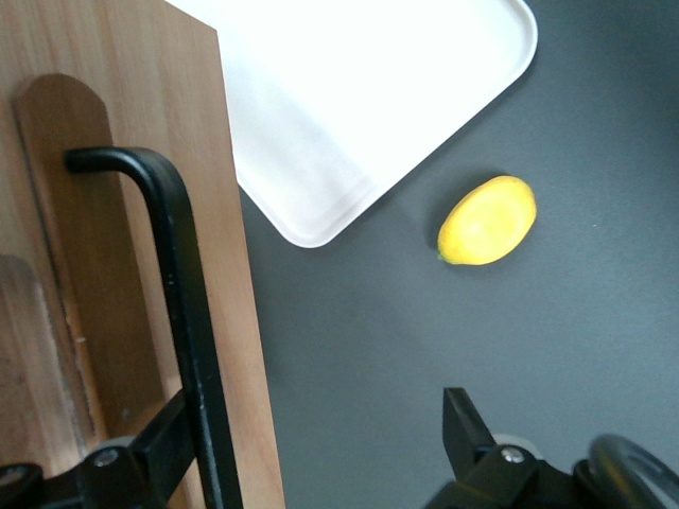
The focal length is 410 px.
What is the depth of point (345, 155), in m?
0.362
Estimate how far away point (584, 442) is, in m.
0.373
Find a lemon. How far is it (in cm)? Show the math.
Position in the image: (491, 220)
Opposite edges: (450, 262), (527, 185)
Size in the image = √((527 − 450)² + (262 − 185)²) = 109 px
Real size ≈ 8.2 cm
Distance = focal length × real size ÷ size in the image = 410 × 8.2 ÷ 109 = 30.8 cm
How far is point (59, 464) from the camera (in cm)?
12.1
